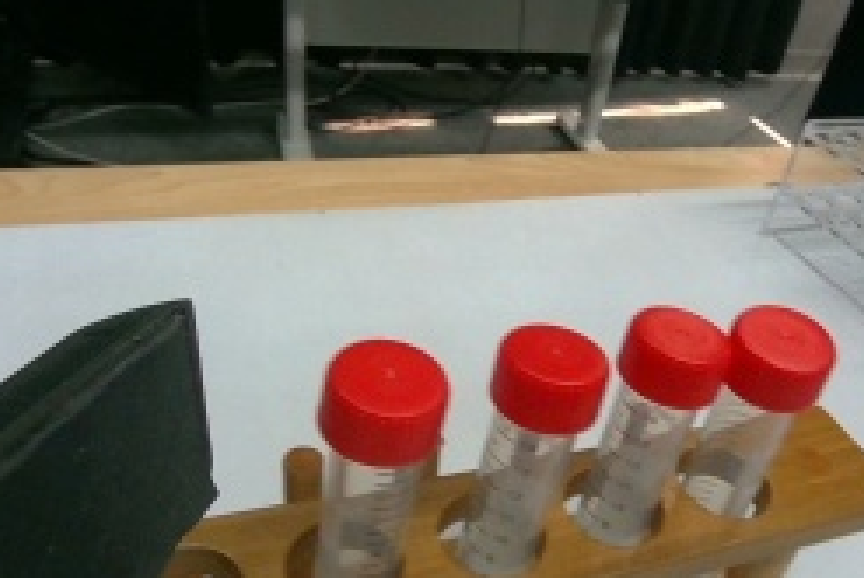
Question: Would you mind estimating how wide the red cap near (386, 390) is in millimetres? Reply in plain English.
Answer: It's about 20 millimeters across.

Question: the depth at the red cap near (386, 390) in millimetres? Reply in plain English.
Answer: Approximately 123 millimeters.

